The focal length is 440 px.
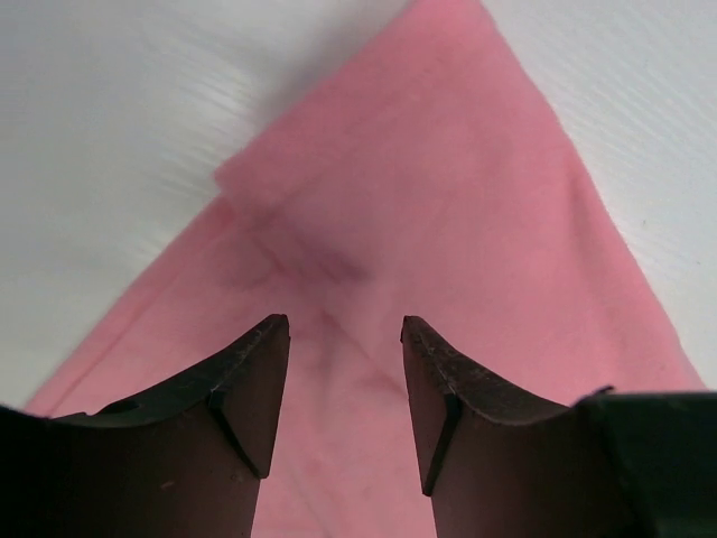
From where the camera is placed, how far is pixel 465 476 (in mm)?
66

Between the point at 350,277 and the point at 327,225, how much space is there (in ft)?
0.072

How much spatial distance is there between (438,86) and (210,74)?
0.246 ft

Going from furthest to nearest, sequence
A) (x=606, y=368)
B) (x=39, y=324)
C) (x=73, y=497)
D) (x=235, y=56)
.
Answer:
(x=606, y=368)
(x=39, y=324)
(x=235, y=56)
(x=73, y=497)

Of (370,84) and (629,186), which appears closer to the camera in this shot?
(370,84)

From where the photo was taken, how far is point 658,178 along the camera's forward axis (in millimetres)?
170

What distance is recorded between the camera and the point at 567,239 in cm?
17.3

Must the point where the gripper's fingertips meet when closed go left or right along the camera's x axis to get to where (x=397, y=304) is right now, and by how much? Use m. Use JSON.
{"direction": "right", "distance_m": 0.020}

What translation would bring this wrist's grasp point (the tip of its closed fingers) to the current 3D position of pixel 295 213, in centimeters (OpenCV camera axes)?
(-1.8, -3.8, 0.7)

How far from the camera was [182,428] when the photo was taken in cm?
6.5

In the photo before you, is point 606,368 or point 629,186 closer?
point 629,186

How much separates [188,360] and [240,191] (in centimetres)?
7.1

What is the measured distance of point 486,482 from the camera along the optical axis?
0.057 m

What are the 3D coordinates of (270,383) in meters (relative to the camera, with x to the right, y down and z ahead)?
(-0.026, 0.031, 0.125)

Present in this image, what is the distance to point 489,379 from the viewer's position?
0.294ft

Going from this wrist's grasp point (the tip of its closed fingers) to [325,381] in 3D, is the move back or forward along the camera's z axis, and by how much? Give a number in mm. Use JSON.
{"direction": "forward", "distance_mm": 34}

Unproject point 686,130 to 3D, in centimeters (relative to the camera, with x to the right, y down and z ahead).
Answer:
(12.3, -5.5, 16.4)

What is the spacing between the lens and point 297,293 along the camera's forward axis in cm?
16.8

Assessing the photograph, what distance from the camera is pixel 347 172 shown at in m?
0.154

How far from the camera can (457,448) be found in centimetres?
7.4

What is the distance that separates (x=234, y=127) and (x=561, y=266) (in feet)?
0.444

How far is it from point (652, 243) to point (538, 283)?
0.051 meters

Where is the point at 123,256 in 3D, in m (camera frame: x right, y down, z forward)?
(-0.085, -0.007, 0.156)

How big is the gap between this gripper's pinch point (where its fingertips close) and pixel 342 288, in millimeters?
23

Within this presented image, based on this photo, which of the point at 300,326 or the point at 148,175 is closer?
the point at 148,175

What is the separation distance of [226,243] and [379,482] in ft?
0.430

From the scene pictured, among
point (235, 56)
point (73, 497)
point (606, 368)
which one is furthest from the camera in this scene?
point (606, 368)
